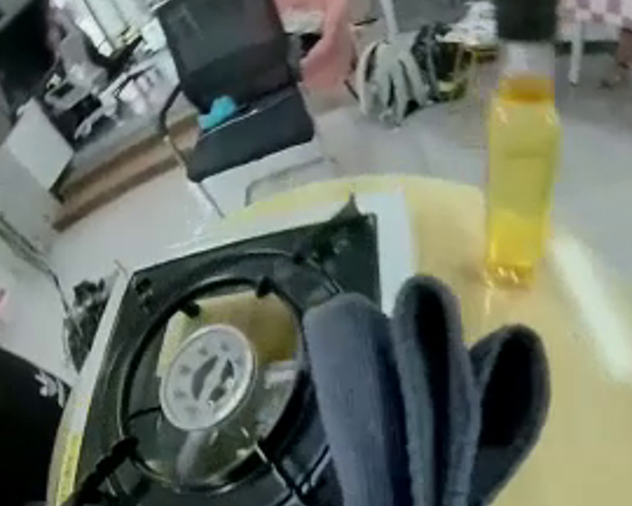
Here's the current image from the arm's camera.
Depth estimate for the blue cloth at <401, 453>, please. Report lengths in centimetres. Approx. 6.3 centimetres.
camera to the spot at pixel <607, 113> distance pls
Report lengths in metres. Approx. 1.586 metres.
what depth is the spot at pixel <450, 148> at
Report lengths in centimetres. Approx. 168.2 centimetres.
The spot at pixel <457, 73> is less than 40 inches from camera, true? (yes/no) No.
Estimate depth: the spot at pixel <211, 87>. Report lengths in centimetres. Approx. 153.3 centimetres.
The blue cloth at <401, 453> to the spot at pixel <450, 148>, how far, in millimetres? Approx. 1825 millimetres.
